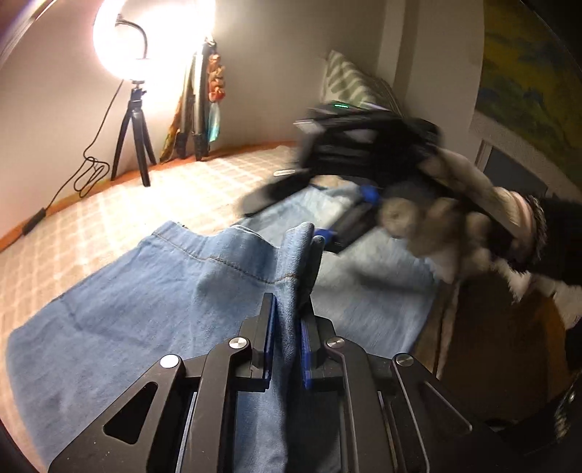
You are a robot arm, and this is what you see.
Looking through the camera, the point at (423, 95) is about 100.3 cm away.
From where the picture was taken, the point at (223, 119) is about 48.9 cm away.
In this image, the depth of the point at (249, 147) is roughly 59.6 cm.
